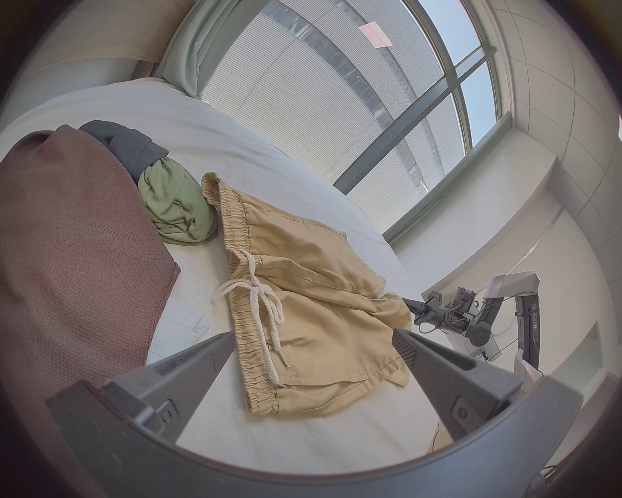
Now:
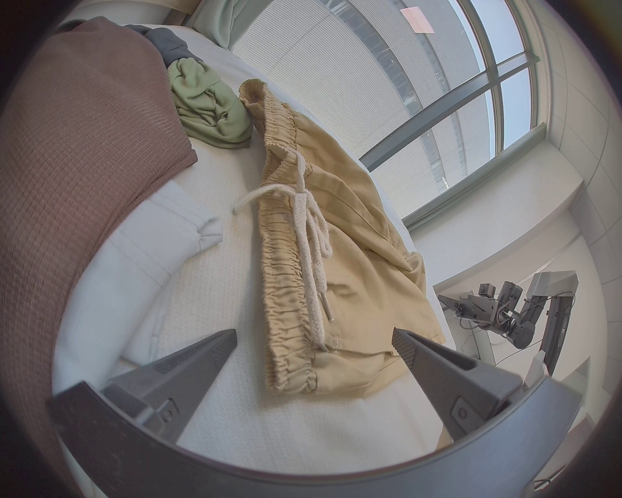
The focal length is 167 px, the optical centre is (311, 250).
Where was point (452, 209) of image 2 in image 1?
[433, 213]
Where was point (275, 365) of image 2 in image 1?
[249, 399]
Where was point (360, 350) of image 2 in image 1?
[312, 384]
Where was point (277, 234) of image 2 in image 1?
[244, 314]
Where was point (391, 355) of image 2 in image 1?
[350, 382]
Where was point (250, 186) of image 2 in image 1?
[222, 278]
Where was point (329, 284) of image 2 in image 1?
[285, 342]
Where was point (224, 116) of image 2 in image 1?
[193, 221]
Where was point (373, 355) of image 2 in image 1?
[327, 385]
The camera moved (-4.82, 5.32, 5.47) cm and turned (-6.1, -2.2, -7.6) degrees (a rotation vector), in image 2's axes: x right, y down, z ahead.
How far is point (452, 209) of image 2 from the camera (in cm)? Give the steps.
In image 1: (433, 213)
Lens distortion: too large to triangulate
Depth by eye ≈ 151.8 cm
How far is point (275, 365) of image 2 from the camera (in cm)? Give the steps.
In image 1: (249, 399)
Lens distortion: too large to triangulate
Depth by eye ≈ 7.2 cm
